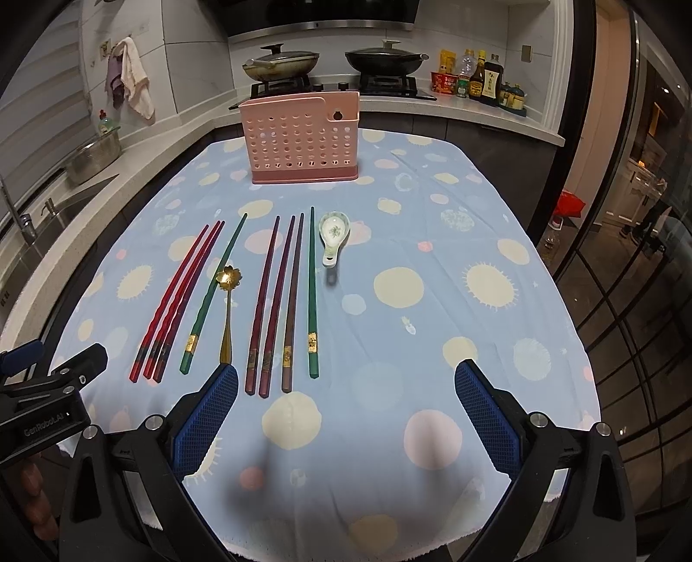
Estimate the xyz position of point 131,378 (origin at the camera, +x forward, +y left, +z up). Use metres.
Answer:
(0.191, 0.215, -0.087)

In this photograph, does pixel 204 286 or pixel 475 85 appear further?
pixel 475 85

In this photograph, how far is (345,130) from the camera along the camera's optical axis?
1.175 ft

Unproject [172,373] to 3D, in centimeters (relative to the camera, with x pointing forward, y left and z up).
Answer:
(20.2, 16.3, -7.7)

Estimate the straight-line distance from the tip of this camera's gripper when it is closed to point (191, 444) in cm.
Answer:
8.3

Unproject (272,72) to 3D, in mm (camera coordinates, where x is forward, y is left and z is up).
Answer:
(737, 285, 827)

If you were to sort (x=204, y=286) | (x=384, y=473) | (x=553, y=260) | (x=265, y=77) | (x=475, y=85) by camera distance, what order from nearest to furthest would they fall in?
(x=384, y=473) < (x=204, y=286) < (x=265, y=77) < (x=475, y=85) < (x=553, y=260)

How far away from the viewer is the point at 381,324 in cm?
24.0

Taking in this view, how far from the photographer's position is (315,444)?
171mm

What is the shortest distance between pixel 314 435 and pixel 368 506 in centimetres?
6.8

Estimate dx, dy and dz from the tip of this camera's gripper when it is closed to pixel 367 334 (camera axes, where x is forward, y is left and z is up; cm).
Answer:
(10.4, -1.6, -0.2)

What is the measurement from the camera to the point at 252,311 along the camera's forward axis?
0.250m

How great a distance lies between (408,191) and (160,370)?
0.406 metres

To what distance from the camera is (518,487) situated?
40 mm

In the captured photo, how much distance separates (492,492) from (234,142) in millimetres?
789

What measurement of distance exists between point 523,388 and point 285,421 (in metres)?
0.204

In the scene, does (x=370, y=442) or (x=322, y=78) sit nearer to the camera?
(x=370, y=442)

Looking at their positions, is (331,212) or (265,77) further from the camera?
(265,77)

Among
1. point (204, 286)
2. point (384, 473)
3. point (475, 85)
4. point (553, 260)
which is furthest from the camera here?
point (553, 260)

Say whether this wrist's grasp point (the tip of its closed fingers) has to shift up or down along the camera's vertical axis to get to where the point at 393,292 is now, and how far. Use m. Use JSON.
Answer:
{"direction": "up", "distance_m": 0.035}

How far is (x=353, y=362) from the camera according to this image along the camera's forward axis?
8.49 inches

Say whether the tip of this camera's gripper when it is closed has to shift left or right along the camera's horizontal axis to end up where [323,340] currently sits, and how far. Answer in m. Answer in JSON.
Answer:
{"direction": "left", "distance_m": 0.022}

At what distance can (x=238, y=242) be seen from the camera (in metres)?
0.317

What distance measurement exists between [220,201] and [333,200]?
7.53 inches

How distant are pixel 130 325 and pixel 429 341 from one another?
325mm

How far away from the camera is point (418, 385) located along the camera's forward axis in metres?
0.201

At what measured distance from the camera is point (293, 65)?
0.727 meters
